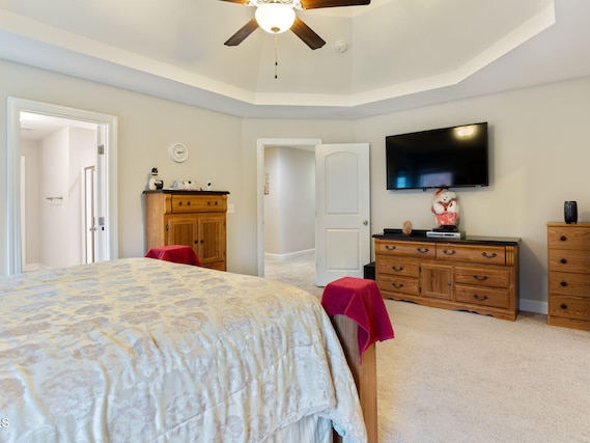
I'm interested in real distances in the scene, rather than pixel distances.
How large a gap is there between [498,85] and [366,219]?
7.24ft

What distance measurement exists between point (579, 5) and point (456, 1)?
1027mm

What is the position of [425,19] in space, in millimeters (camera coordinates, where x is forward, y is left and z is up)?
(3203, -1267, 1956)

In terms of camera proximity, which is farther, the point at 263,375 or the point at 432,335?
the point at 432,335

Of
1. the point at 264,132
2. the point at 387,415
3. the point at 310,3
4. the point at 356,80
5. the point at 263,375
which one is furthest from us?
the point at 264,132

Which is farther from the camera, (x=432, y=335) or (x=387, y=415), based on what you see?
(x=432, y=335)

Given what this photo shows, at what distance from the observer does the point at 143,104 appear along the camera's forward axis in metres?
3.83

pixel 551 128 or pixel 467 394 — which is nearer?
pixel 467 394

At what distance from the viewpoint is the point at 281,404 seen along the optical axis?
1158mm

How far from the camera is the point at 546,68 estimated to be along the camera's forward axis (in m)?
3.09

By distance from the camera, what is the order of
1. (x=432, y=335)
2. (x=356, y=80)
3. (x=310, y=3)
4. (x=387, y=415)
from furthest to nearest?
(x=356, y=80)
(x=432, y=335)
(x=310, y=3)
(x=387, y=415)

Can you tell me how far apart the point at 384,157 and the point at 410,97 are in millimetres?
928

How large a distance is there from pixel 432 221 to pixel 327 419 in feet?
11.3

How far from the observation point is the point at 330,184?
4.84 meters

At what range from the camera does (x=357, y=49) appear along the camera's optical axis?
3.81 metres

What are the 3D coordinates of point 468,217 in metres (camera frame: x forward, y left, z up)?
(4.04, -2.12, 0.05)

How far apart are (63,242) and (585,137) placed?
7280mm

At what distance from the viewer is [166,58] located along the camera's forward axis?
337 cm

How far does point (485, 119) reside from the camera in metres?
3.87

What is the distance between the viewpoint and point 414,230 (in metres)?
4.30

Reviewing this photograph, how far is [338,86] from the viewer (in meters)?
4.24

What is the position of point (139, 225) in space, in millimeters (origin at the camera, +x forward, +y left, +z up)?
(3810, 1728, -45)

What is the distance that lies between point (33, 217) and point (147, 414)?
7.19 meters
